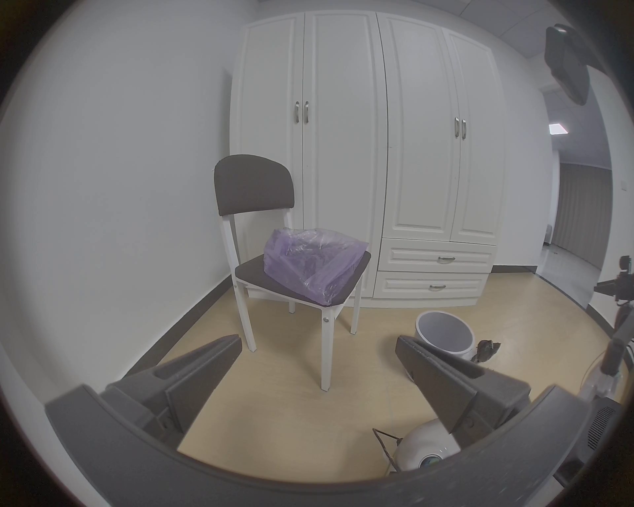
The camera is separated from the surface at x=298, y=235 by 25.0 inches.
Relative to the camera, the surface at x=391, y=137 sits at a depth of 25.8 inches.
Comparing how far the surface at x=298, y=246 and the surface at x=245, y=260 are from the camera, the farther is the surface at x=245, y=260.
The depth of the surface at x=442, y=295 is 35.4 inches.
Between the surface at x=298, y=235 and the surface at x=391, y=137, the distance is 24.7 inches.
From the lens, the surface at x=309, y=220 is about 33.4 inches away.
